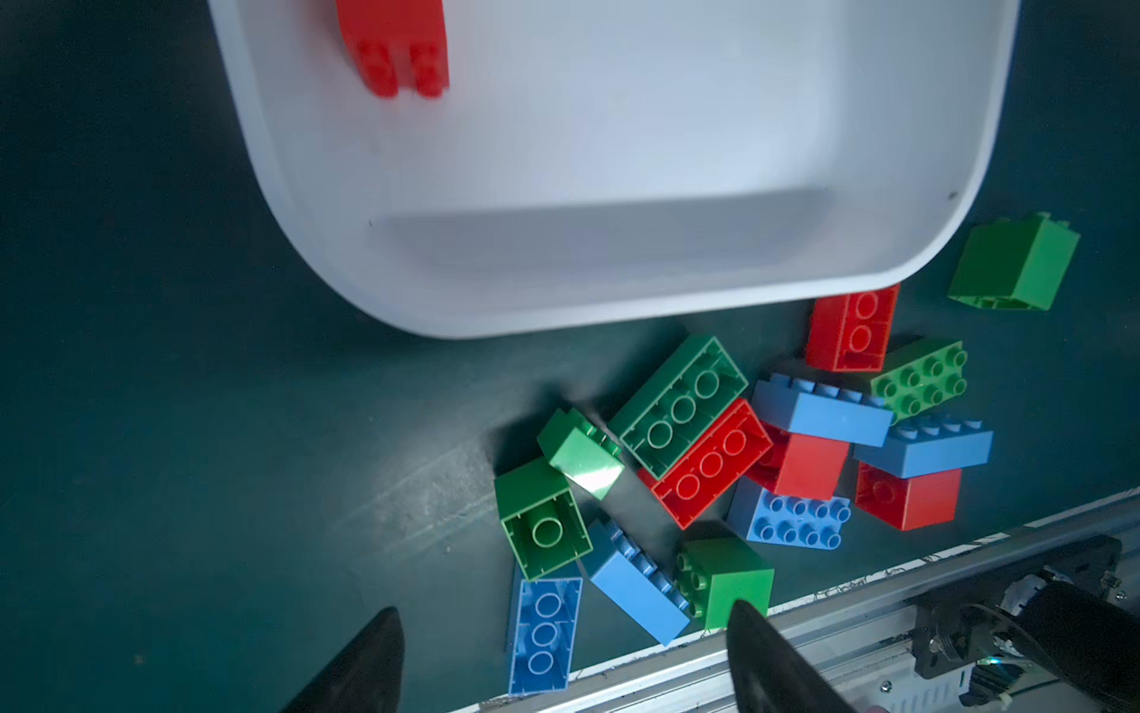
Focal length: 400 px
Would the NumPy slice img[:, img.shape[1] // 2:] include the small green lego seen at 920,379? yes
Someone behind the camera is looking at the small green brick seen at 579,451. Which way should they turn their head to see the small green lego seen at 920,379, left or right? right
